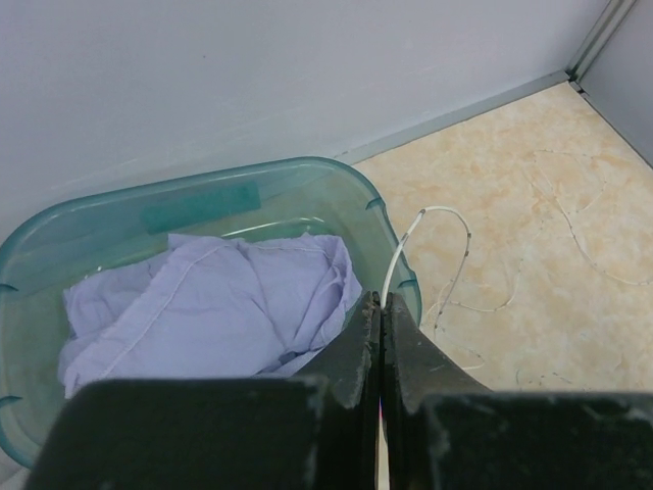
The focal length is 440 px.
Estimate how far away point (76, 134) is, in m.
0.38
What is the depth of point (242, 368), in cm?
39.3
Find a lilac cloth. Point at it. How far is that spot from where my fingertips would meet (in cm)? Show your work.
Where the fingertips would meet: pixel (383, 302), depth ≈ 14.9 cm
Lilac cloth: pixel (228, 308), depth ≈ 38.9 cm
Forward = object depth - fingertip depth = 38.9 - 14.9 = 24.0 cm
Right of the fingertips ≈ -13.8 cm
Down from the fingertips ≈ 3.7 cm
Straight-line distance = √(forward² + right² + down²) = √(24.0² + (-13.8)² + 3.7²) = 27.9 cm
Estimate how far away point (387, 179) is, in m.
0.60
